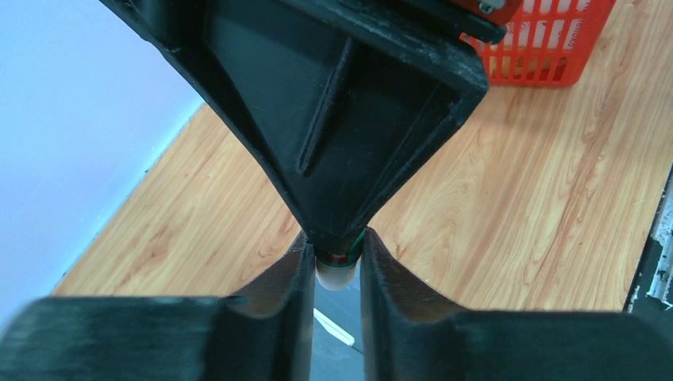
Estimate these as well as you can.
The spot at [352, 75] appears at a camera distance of 7 centimetres.
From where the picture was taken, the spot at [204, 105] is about 68 centimetres away.
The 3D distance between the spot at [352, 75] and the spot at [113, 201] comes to 71 centimetres.
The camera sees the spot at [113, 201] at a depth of 63 centimetres.
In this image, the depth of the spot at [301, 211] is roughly 11 centimetres.
